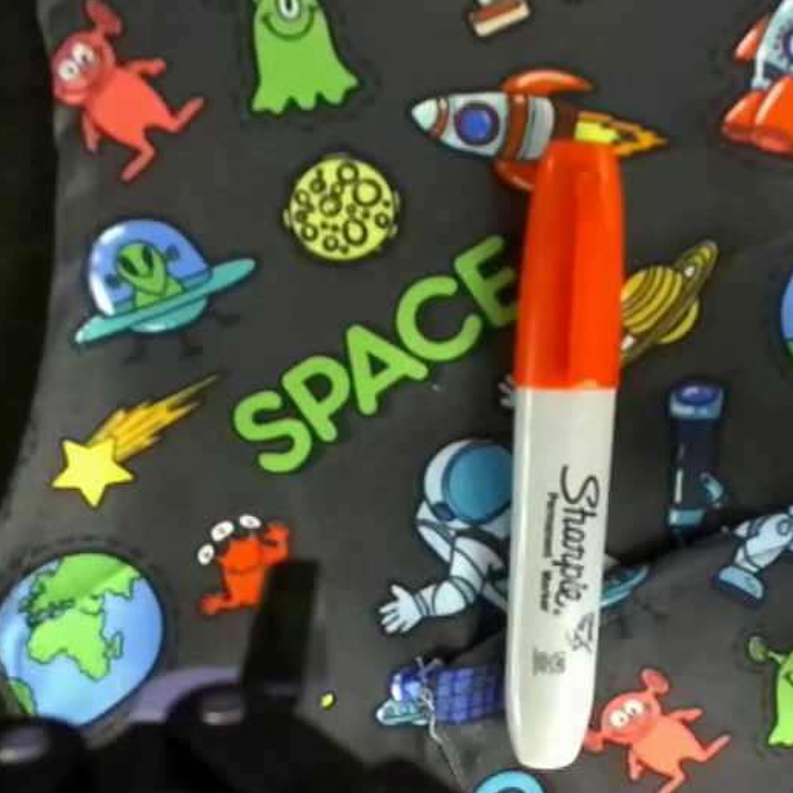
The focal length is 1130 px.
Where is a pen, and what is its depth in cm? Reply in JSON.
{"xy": [572, 246], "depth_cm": 22.8}
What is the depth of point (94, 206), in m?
0.234
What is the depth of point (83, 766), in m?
0.108
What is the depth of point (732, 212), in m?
0.245
